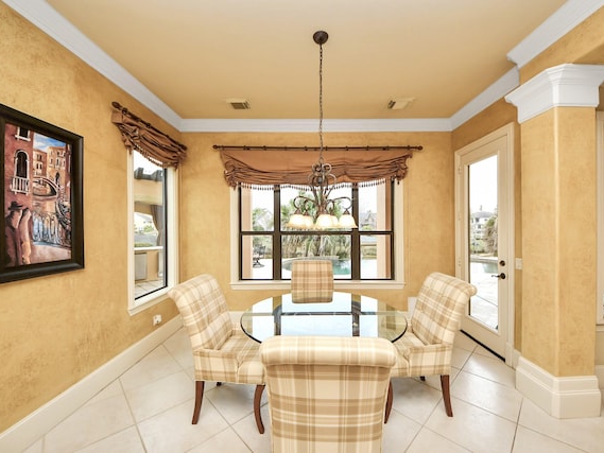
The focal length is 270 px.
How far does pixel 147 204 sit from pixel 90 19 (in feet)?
5.58

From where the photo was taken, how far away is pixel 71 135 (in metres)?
2.00

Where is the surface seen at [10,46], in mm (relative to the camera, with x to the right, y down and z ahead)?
(-1714, -1064, 1627)

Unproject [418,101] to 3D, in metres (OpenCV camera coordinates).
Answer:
(1.34, -1.43, 2.98)

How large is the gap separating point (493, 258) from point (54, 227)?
151 inches

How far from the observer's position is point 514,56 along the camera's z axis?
207 cm

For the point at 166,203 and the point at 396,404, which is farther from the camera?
the point at 166,203

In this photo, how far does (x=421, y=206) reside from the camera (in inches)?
139

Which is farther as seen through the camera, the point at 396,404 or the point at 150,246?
the point at 150,246

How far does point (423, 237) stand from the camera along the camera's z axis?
3.52 meters

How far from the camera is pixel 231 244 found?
3633 mm

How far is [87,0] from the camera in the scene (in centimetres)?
172

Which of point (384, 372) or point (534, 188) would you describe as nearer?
point (384, 372)

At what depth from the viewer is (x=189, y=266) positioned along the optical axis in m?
3.64

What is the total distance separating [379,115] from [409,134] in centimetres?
53

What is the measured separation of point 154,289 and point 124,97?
6.74 ft

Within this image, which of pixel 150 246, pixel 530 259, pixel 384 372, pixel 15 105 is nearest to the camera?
pixel 384 372

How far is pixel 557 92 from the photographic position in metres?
1.76

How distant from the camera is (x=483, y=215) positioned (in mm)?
2925

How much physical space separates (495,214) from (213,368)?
9.82 ft

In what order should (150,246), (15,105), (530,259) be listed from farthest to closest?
(150,246), (530,259), (15,105)

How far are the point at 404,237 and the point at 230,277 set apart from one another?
242 cm

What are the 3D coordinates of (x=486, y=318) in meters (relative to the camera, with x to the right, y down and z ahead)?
(2.04, 1.01, 2.84)
